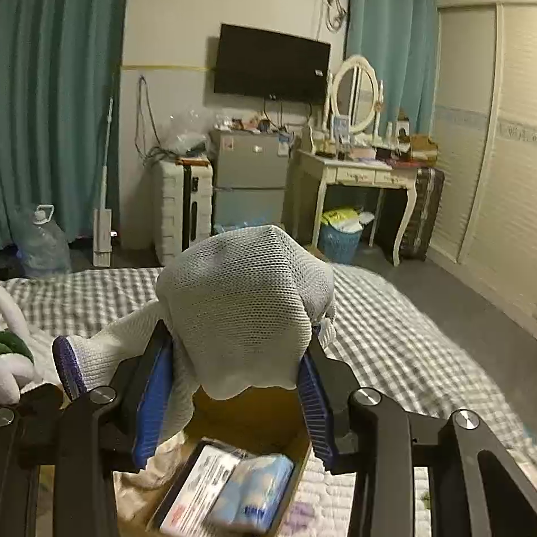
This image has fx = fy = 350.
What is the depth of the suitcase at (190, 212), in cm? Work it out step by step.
True size ≈ 29.3 cm
Endpoints: (154, 212), (211, 212)
Apparent size = 211 − 154 = 57 px
Distance from the camera = focal length × true size ÷ apparent size = 350 × 29.3 ÷ 57 = 179.9 cm
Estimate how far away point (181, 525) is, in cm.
20.8
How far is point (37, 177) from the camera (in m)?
1.863
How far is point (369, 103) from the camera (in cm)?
213.4
